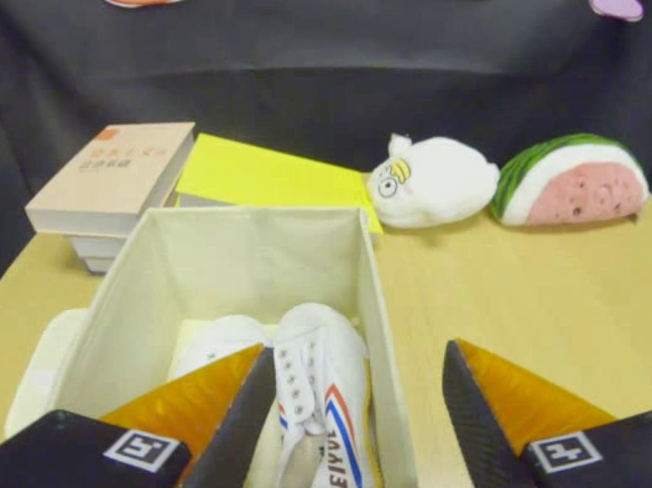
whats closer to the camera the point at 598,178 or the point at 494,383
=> The point at 494,383
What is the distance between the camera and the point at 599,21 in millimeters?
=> 472 millimetres
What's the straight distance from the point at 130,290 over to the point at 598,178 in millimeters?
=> 541 millimetres
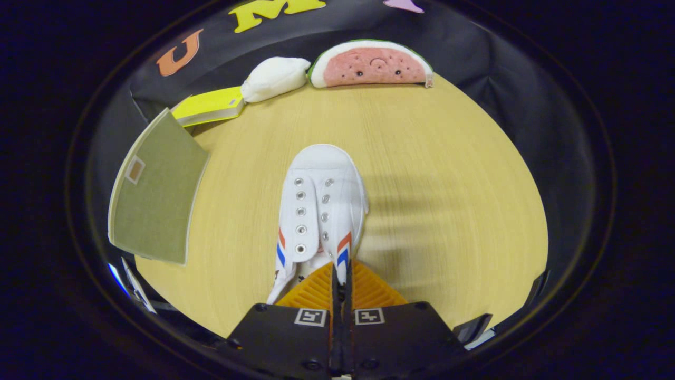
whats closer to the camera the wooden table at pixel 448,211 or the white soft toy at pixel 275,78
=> The wooden table
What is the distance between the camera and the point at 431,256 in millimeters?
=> 147 millimetres
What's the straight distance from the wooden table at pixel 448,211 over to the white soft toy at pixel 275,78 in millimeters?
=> 437 millimetres
